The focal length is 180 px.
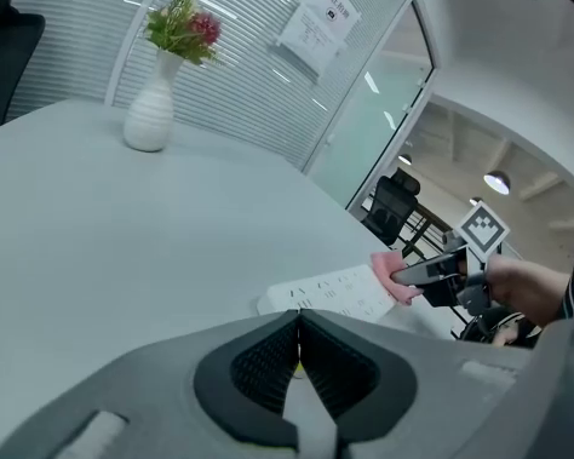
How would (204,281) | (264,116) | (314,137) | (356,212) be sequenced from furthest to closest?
(356,212) → (314,137) → (264,116) → (204,281)

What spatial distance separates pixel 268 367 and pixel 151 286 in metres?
0.137

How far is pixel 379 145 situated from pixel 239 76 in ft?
5.470

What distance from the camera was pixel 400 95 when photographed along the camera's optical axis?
153.9cm

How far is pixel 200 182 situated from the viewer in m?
0.351

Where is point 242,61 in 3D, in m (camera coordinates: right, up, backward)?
(-0.220, 0.768, -0.650)

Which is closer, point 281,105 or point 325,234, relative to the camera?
point 325,234

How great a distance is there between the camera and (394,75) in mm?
1429

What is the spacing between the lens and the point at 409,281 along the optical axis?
250 mm

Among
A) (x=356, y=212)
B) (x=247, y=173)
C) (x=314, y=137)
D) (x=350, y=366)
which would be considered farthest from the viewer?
(x=356, y=212)

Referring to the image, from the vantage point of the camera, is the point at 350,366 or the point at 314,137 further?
the point at 314,137

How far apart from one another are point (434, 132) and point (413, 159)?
78.9 centimetres

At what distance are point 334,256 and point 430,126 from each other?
4474mm

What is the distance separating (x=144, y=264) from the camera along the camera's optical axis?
6.34 inches

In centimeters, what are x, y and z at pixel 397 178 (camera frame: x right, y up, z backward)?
(111.3, 51.3, -161.1)

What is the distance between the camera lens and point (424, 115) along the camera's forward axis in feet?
9.348

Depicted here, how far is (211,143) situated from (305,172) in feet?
2.775

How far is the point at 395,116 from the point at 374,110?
10.02 inches

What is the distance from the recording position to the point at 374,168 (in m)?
1.836

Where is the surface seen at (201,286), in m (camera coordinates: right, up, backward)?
(-0.088, -0.058, -0.178)

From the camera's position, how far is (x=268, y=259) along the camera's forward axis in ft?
0.858

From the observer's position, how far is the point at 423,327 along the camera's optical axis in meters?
0.296

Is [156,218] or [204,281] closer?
[204,281]
